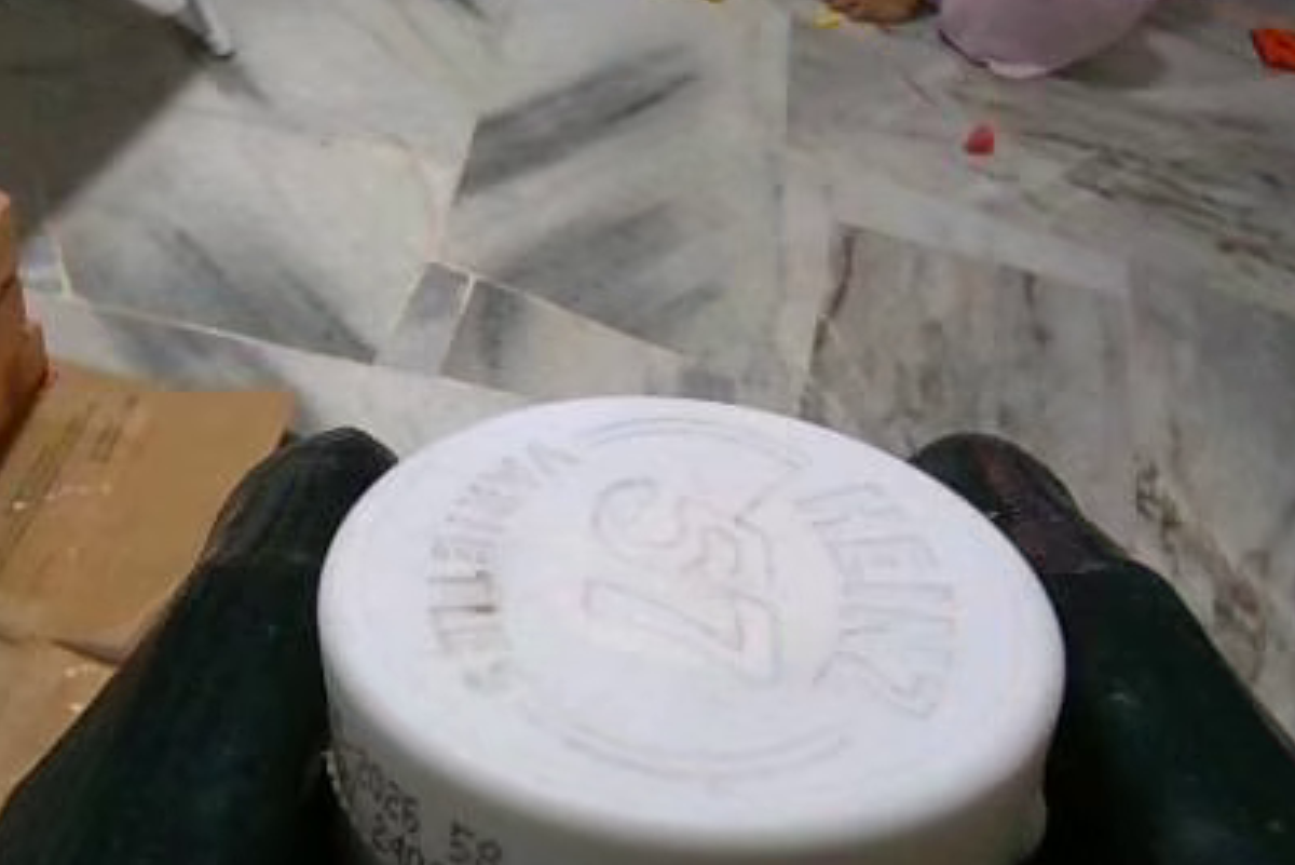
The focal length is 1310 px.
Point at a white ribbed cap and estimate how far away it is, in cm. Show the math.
Location: (697, 685)
Endpoints: (338, 758), (1040, 758)
Size in the image = 1040 - 338 = 702 px
Real size ~ 3.2 cm
Depth = focal length * real size / size in the image = 1310 * 3.2 / 702 = 6.0 cm
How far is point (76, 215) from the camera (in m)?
1.097
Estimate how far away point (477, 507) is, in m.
0.070
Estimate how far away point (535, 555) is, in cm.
6.7
